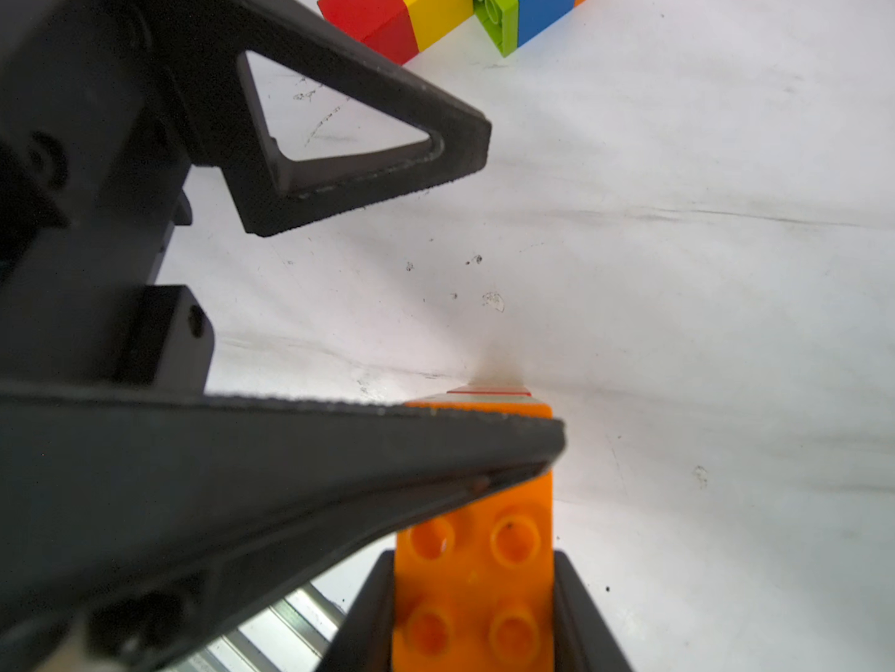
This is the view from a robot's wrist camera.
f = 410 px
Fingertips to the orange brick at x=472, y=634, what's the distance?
around 0.8 in
